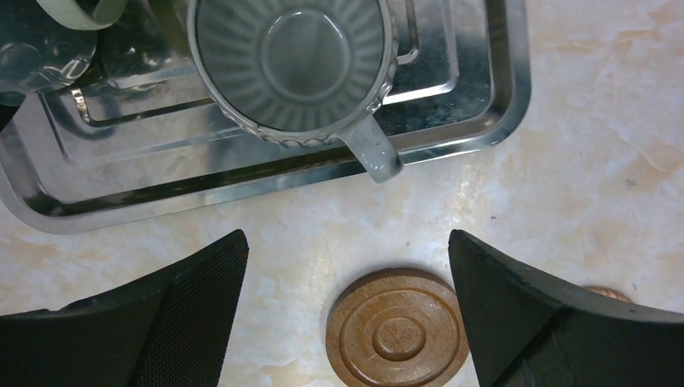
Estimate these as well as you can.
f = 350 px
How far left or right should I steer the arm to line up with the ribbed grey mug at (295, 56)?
1.3 inches left
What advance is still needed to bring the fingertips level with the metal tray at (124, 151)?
roughly 3.5 inches
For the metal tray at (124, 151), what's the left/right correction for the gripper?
5.9 inches left
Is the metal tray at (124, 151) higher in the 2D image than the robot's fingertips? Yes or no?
yes
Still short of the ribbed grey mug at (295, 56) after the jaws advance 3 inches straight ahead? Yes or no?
yes
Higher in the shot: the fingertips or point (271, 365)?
the fingertips
